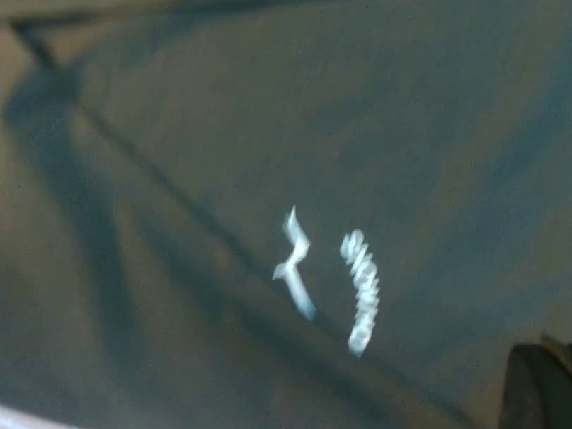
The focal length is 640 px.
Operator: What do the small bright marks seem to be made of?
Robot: Unclear, possibly glare on shiny plastic
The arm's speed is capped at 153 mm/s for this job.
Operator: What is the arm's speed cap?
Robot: The arm's speed is capped at 153 mm/s.
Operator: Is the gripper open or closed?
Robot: Can't tell from this view
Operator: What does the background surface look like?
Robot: It is a dull grey-brown surface with blurry bluish streaks and dark lines.
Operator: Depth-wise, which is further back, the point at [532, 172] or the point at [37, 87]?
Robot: The point at [37, 87]
